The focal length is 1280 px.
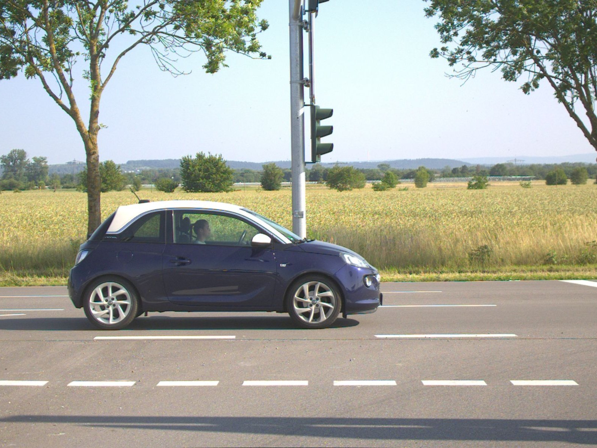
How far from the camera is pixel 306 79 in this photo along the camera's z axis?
25.6 meters

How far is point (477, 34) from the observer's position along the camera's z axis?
38.3 metres

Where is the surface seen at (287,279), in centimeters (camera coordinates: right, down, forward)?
(-12, 62, 1457)

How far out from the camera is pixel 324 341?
1338 cm

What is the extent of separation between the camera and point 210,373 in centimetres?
1098

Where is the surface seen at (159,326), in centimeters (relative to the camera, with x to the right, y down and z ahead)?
(-165, 121, 1517)

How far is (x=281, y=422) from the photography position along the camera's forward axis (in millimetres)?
8638

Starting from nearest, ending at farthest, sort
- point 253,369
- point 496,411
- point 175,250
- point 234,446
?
1. point 234,446
2. point 496,411
3. point 253,369
4. point 175,250

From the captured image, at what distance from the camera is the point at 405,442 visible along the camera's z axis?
25.6 feet

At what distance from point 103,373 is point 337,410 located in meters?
2.74

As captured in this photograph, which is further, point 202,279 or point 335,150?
point 335,150

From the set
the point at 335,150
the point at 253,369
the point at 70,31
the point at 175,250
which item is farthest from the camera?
the point at 70,31

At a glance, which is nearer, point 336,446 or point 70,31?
point 336,446

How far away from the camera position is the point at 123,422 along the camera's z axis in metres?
8.48

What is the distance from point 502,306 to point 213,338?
554cm

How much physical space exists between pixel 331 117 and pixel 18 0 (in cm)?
1110

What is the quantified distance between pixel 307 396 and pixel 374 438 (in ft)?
5.14

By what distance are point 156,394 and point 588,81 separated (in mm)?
26724

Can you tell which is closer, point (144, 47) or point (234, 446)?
point (234, 446)

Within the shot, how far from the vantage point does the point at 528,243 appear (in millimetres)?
36446

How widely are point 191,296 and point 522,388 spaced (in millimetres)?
5425

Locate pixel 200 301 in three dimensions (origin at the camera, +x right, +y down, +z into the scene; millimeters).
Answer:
(-1115, 877, 14511)

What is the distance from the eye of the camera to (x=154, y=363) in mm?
11511
